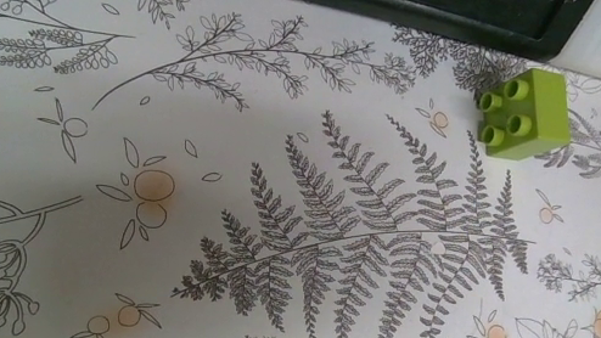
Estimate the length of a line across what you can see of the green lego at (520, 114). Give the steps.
Actual size ≈ 3.6 cm
Edges: (484, 118), (567, 110)
Apparent size = √((567 − 484)² + (118 − 110)²) = 83 px
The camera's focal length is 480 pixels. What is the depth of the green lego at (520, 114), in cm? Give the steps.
Distance = focal length × actual size / apparent size = 480 × 3.6 / 83 = 20.8 cm
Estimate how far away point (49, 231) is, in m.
0.145
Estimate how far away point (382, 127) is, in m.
0.201
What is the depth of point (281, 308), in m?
0.172
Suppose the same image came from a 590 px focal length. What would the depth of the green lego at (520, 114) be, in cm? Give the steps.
Distance = focal length × actual size / apparent size = 590 × 3.6 / 83 = 25.6 cm
